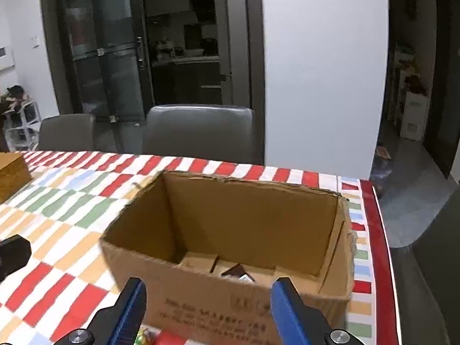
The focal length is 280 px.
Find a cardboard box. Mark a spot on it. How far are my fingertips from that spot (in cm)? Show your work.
Where the fingertips would meet: at (211, 284), depth ≈ 12.9 cm
Cardboard box: at (186, 226), depth ≈ 39.3 cm
Ahead = object depth - fingertip depth = 39.3 - 12.9 = 26.4 cm
Right of the fingertips ≈ -3.3 cm
Down from the fingertips ≈ -1.1 cm
Total distance = √(ahead² + right² + down²) = √(26.4² + (-3.3)² + (-1.1)²) = 26.6 cm
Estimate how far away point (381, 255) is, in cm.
38.6
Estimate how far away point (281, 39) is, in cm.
106.3
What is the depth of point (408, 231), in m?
1.428
